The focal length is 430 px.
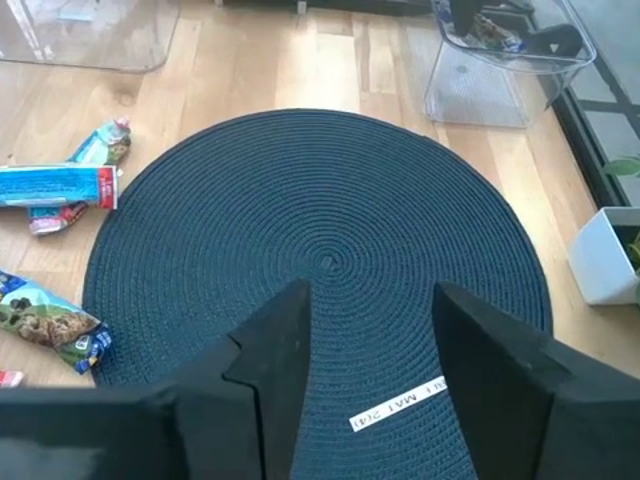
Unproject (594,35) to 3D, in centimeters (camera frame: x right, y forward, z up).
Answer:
(144.4, 219.3, 107.7)

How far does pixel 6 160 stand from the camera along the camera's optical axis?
0.389 m

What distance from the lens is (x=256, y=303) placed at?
1.120 feet

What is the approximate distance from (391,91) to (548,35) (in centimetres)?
23.9

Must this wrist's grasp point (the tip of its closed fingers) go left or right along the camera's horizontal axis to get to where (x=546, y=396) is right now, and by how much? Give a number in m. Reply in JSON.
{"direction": "right", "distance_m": 0.018}

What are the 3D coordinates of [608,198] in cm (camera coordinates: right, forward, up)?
(29.3, 42.3, 4.3)

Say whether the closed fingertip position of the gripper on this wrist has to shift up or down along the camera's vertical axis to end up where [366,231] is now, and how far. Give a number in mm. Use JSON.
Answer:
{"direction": "up", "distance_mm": 26}

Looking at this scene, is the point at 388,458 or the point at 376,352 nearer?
the point at 388,458

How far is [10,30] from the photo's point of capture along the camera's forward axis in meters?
0.477

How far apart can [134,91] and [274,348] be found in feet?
1.517

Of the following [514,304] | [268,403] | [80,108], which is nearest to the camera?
[268,403]

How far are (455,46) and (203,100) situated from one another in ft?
0.852

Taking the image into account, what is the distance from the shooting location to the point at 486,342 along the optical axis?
2.96 inches

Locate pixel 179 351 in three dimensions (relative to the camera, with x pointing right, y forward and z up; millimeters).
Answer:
(-102, 315, -81)

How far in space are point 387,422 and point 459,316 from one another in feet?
0.809

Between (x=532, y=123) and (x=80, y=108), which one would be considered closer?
(x=80, y=108)

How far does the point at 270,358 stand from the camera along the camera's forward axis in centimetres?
6.7

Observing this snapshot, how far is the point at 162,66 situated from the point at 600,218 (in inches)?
18.30

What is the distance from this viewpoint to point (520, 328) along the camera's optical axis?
0.252ft

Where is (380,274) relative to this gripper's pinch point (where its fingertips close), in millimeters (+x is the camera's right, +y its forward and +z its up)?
(39, 259, -11)

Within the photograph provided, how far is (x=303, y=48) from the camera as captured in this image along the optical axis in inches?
20.79

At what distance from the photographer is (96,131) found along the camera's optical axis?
392 millimetres

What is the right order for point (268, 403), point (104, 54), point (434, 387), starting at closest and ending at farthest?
point (268, 403), point (434, 387), point (104, 54)

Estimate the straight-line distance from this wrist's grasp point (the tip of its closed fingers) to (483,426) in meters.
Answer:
0.038

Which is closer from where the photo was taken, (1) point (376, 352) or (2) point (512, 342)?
(2) point (512, 342)

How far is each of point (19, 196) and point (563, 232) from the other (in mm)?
482

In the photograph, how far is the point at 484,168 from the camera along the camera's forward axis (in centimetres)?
44.9
